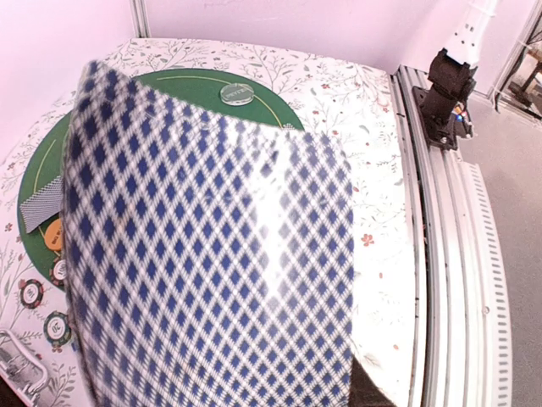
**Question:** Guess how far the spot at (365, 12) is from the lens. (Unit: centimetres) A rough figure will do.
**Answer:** 57 cm.

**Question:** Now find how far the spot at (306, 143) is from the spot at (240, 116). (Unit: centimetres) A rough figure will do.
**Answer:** Around 42 cm, point to point.

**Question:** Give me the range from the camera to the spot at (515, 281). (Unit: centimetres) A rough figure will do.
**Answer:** Maybe 31 cm.

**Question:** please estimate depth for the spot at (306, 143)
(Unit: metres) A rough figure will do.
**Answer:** I'd say 0.06 m.

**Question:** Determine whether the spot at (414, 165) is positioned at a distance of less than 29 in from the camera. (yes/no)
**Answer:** yes

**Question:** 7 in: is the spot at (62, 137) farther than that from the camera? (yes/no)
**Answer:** yes

